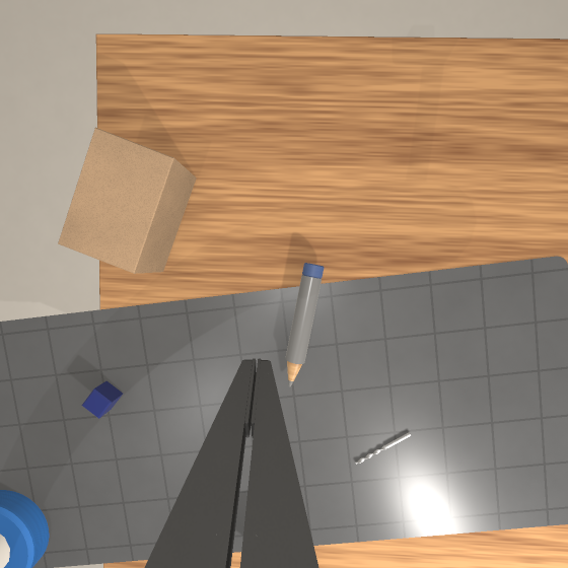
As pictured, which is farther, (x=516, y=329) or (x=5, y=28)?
(x=5, y=28)

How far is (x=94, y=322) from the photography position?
274mm

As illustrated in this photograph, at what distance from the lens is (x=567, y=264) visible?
25.8cm

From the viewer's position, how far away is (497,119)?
0.826ft

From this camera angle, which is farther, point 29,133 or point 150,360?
point 29,133

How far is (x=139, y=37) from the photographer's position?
256mm

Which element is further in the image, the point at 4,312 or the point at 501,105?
the point at 4,312

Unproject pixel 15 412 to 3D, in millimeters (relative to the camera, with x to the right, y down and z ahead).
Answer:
(-267, 128, 283)

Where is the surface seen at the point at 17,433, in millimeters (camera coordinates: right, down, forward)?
(-267, 150, 285)

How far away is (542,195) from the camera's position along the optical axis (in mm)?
255

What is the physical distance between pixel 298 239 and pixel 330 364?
0.400ft

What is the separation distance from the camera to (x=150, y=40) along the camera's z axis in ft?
0.838

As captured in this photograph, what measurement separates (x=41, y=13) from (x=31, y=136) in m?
0.351

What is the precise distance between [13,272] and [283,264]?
1052 millimetres

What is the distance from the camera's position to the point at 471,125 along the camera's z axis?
0.253 meters

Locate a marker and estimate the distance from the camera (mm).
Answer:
[303, 318], 250 mm

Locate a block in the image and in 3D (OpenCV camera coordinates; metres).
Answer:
(101, 399), at (-0.165, 0.105, 0.258)

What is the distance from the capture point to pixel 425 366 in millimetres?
268

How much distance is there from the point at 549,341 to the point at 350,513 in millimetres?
251

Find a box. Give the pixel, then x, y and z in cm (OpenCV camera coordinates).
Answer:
[127,204], at (-11.9, -6.0, 21.5)
